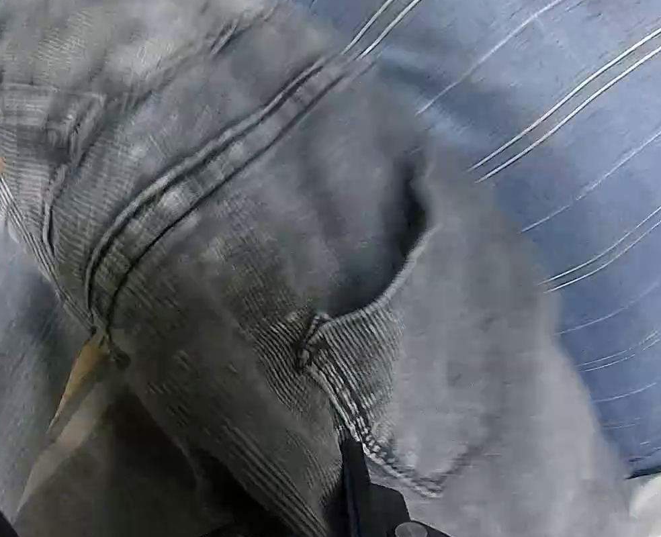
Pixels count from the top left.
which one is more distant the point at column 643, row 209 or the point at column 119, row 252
the point at column 643, row 209
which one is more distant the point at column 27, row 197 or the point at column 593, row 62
the point at column 593, row 62
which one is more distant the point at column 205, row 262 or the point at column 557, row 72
the point at column 557, row 72
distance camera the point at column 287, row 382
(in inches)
4.0 in
